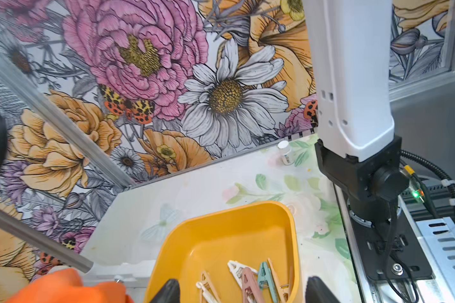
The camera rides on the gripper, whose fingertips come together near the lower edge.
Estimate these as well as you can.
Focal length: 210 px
The end effector reaches the loose pastel clothespins at (x=249, y=292) with its fingertips after moving 6 mm to the right, 209 mm down and 146 mm forward.
To be in line with the yellow plastic tray at (x=227, y=223), the fingertips should slide 33 mm to the left.
The approach depth from the fingertips to the yellow plastic tray at (x=227, y=223) is about 252 mm.
